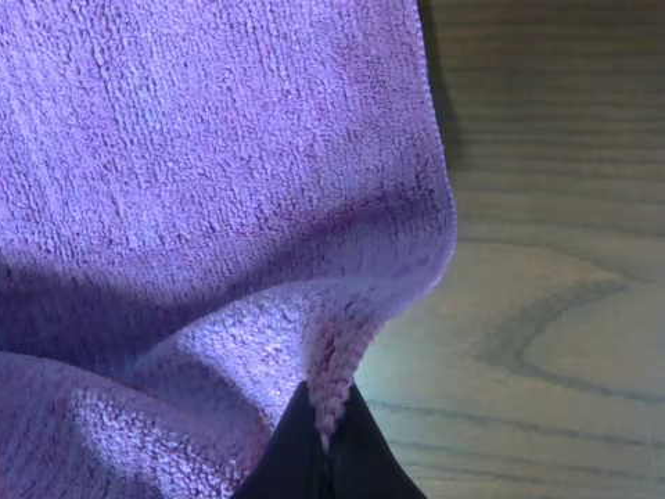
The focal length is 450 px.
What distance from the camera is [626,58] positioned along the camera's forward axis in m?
0.16

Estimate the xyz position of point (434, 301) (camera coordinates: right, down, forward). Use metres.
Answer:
(0.042, 0.021, 0.185)

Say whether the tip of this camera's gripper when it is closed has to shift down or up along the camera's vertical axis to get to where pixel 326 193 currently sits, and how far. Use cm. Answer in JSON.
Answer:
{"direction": "up", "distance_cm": 5.6}

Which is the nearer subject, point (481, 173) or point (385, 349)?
point (481, 173)

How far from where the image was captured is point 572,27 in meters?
0.16

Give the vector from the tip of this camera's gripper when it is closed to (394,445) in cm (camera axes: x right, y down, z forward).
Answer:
(3.1, 5.4, 10.9)

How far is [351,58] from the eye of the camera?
0.524ft

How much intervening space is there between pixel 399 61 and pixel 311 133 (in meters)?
0.04

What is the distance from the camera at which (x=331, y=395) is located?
0.270ft

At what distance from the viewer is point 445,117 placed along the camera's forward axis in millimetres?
167

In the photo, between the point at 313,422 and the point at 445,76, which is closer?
the point at 313,422

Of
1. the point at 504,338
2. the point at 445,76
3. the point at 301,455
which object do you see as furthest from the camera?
the point at 504,338

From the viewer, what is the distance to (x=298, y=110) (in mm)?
165

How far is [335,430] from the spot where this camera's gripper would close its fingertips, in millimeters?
23

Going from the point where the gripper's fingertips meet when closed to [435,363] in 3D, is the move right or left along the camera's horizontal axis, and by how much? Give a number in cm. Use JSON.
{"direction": "right", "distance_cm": 4.7}

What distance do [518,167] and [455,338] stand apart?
0.240 ft

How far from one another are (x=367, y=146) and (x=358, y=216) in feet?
0.09

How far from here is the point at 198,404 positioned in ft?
0.58

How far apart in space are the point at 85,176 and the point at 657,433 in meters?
0.26

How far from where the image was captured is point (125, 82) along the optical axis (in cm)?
16.6

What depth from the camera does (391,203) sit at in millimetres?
171

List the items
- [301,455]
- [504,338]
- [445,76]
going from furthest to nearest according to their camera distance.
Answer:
1. [504,338]
2. [445,76]
3. [301,455]

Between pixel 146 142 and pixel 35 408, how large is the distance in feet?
0.40

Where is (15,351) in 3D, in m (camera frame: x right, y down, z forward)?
(-0.145, 0.047, 0.200)

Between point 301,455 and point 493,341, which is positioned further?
point 493,341

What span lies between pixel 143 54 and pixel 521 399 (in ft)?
0.67

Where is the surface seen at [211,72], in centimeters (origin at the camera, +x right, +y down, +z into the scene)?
(-4.4, -6.5, 16.3)
